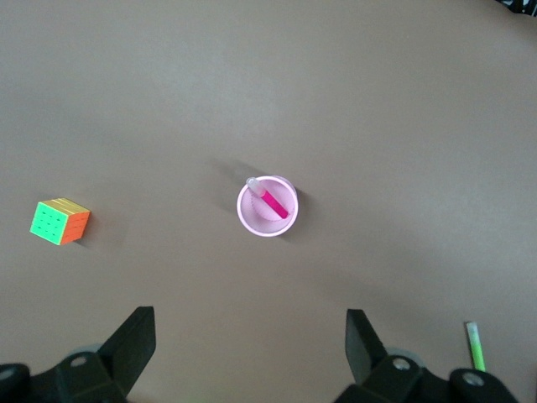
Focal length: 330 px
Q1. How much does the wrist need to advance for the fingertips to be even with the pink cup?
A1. 347mm

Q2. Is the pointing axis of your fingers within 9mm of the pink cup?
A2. No

